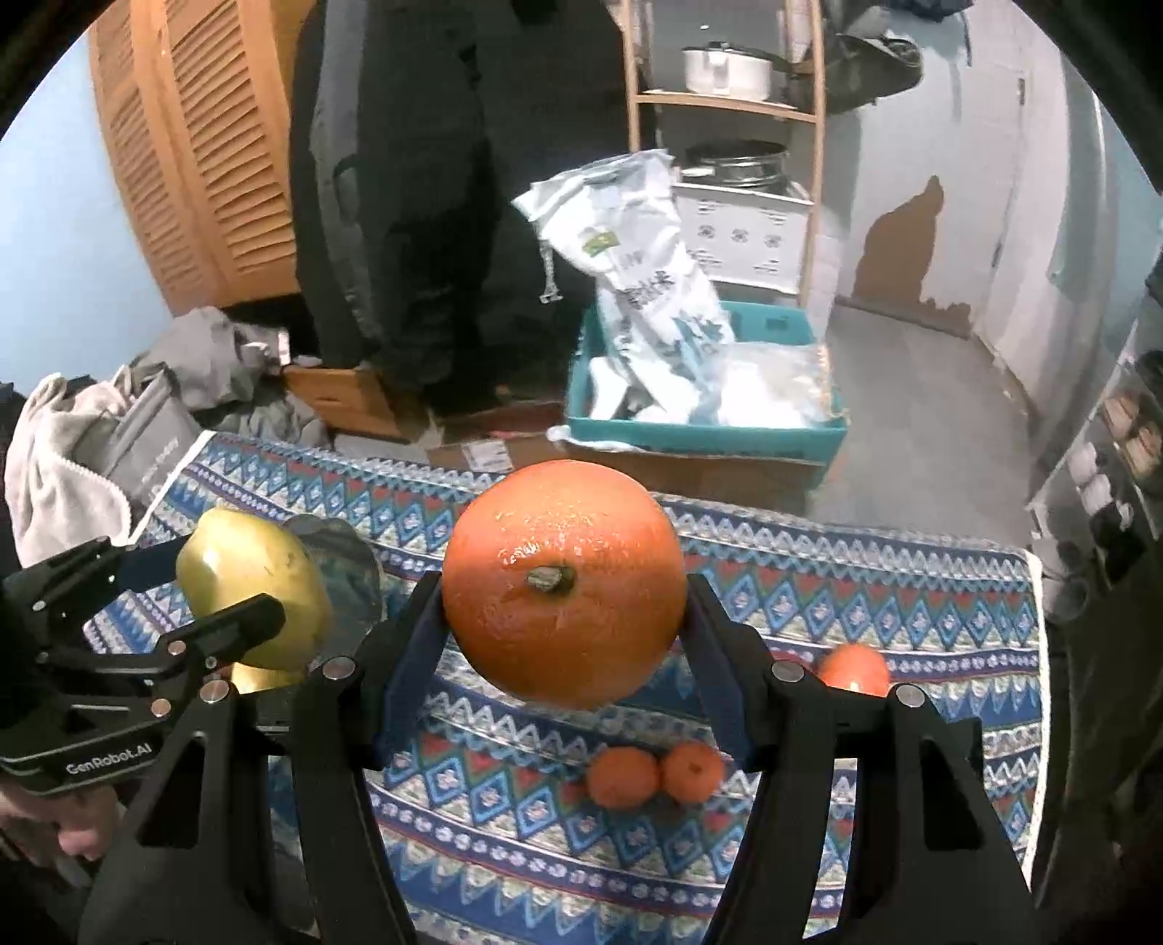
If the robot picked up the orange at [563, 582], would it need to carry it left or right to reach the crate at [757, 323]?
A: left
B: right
B
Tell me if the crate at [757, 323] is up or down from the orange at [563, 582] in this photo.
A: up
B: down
A
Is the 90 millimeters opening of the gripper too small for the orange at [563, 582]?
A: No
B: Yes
A
